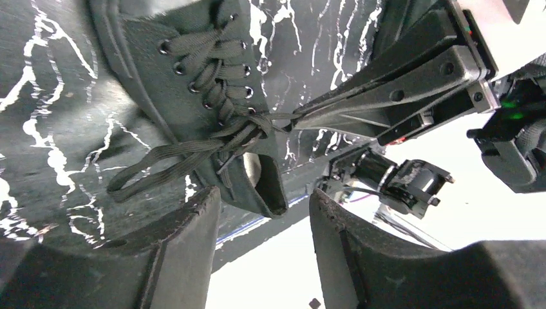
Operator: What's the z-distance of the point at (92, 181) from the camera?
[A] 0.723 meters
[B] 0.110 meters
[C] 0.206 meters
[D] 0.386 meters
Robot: C
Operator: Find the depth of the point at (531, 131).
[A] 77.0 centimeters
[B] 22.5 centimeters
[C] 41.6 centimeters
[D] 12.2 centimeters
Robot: B
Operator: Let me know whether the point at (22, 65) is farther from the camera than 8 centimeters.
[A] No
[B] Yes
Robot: B
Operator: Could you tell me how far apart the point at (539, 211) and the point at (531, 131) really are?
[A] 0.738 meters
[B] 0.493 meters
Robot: B
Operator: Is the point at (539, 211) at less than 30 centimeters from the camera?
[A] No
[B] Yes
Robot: A
